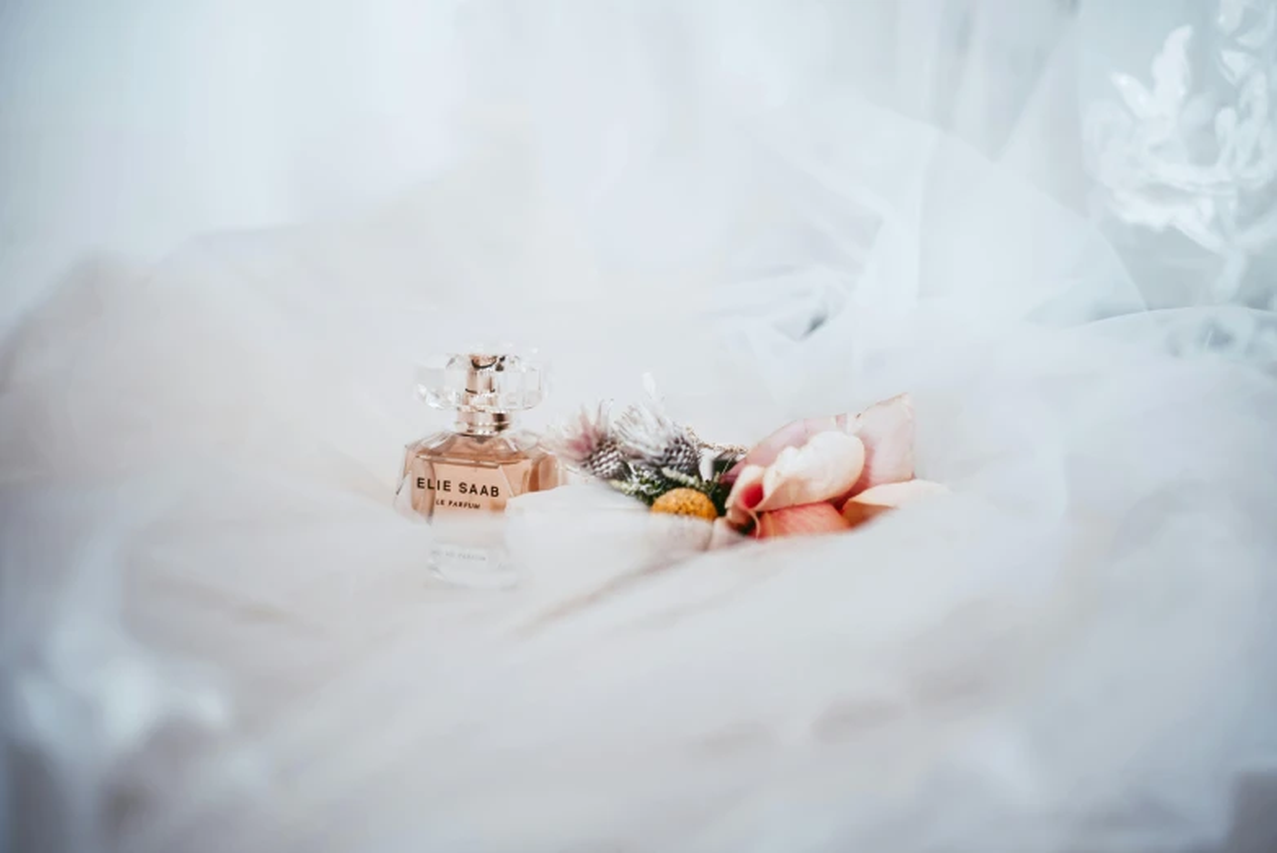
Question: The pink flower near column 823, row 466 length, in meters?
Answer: Around 0.080 meters, longest side.

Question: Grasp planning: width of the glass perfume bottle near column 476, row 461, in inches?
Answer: Roughly 2.5 inches.

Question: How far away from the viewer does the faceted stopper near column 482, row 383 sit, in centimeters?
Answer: Somewhere near 68.2 centimeters.

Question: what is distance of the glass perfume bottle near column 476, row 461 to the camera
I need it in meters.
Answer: Looks like 0.680 meters.

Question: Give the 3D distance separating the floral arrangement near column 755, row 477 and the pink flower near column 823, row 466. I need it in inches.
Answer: About 1.1 inches apart.

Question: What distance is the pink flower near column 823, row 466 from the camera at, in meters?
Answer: 0.640 meters from the camera.

